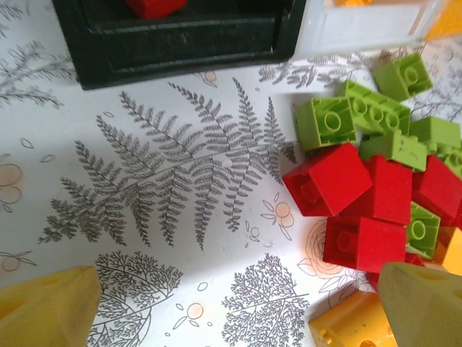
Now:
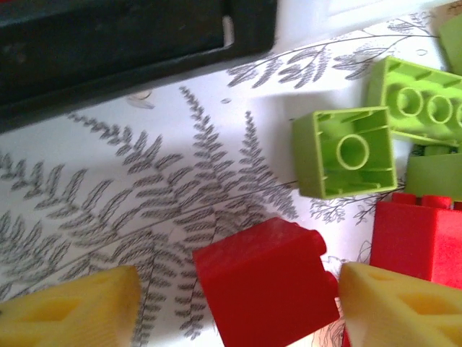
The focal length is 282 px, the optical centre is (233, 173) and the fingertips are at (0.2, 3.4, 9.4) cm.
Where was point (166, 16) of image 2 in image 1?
[248, 33]
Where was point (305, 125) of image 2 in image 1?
[305, 106]
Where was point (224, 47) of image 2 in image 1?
[270, 51]
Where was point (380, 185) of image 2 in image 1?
[349, 139]
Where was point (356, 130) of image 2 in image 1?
[333, 110]
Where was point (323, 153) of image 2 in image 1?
[317, 121]
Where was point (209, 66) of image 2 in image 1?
[261, 61]
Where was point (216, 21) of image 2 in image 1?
[269, 39]
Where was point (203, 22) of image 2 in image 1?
[264, 38]
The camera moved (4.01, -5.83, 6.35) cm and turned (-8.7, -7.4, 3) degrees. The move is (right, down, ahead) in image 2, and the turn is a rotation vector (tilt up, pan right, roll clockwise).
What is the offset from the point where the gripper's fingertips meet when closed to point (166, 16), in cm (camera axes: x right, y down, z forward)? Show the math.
In image 1: (248, 33)
Lens distortion: small
Without the rotation = (248, 33) rotated by (8.7, 7.4, -3) degrees = (279, -30)
Shift in x = 279 - 166 = 113 px
Pixels from centre = 279 - 233 = 46 px
Depth = (focal length * move right - pixels from centre * move ahead) / shift = (282 * 4.01 - 46 * 6.35) / 113 = (1130.82 - 292.1) / 113 = 838.72 / 113 = 7.4 cm
Right of the camera = (x - centre x) * depth / focal length = (166 - 233) * 7.4 / 282 = -1.8 cm
Down from the camera = (y - centre y) * depth / focal length = (16 - 173) * 7.4 / 282 = -4.1 cm
Offset = (right, down, depth) - fingertips = (-1.8, -4.1, 7.4) - (0.2, 3.4, 9.4) = (-2.0, -7.5, -2.0) cm
Between the fingers? no
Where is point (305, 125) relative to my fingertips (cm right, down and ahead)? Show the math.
In image 1: (305, 106)
Lens distortion: small
Without the rotation = (305, 106) rotated by (8.7, 7.4, -3) degrees = (345, 49)
Shift in y = 49 - 125 = -76 px
Pixels from centre = 49 - 173 = -124 px
Depth = (focal length * move down - pixels from centre * move ahead) / shift = (282 * (-5.83) - (-124) * 6.35) / (-76) = (-1644.06 - (-787.4)) / (-76) = -856.66 / (-76) = 11.3 cm
Right of the camera = (x - centre x) * depth / focal length = (305 - 233) * 11.3 / 282 = 2.9 cm
Down from the camera = (y - centre y) * depth / focal length = (125 - 173) * 11.3 / 282 = -1.9 cm
Offset = (right, down, depth) - fingertips = (2.9, -1.9, 11.3) - (0.2, 3.4, 9.4) = (2.7, -5.3, 1.9) cm
Between the fingers? no
